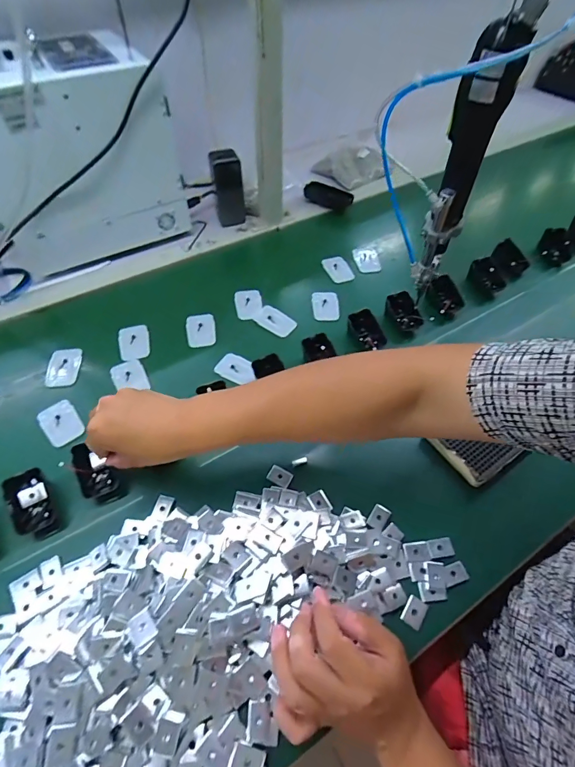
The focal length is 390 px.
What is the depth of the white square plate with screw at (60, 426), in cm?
53.9
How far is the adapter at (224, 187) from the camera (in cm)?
77.9
